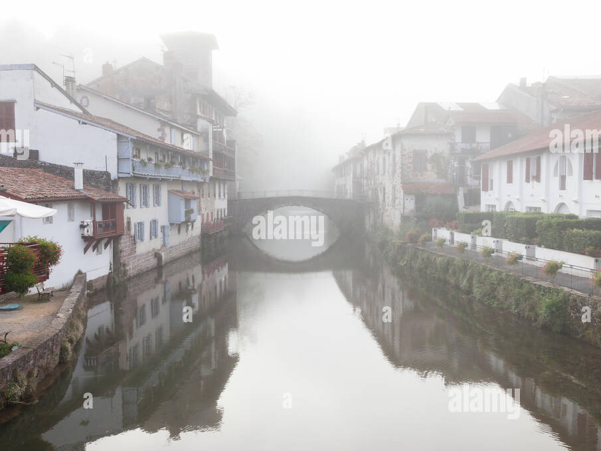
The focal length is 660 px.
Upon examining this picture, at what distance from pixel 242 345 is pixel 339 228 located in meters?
40.1

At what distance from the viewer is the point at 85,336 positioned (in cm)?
1933

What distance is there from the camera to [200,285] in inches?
1230

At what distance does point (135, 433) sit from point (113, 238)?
17.0 meters

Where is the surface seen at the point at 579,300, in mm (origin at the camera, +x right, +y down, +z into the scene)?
(7826, 2115, 18581)

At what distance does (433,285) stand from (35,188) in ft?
58.4

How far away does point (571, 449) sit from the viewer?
11.8m

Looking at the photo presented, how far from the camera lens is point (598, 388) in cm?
1461

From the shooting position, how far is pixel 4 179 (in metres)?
21.6

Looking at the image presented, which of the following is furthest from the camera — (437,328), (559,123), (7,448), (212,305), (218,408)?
(559,123)

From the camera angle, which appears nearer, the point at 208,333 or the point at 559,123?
the point at 208,333

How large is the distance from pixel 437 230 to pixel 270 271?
9.93m

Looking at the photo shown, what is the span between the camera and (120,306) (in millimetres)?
24162

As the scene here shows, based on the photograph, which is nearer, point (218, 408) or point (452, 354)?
point (218, 408)

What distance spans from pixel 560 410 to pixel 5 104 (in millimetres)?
24412

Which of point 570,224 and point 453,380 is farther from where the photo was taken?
point 570,224

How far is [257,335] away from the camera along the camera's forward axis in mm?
21505

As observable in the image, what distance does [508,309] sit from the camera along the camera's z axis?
22861mm

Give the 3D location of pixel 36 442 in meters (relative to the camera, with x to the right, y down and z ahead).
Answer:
(-4.75, 3.90, 11.61)

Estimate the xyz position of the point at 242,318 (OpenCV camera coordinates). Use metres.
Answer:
(-2.17, 3.46, 24.32)

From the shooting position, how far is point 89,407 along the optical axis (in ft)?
45.0

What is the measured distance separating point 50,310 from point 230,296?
37.3ft

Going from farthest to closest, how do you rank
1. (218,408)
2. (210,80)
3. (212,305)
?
(210,80) > (212,305) > (218,408)
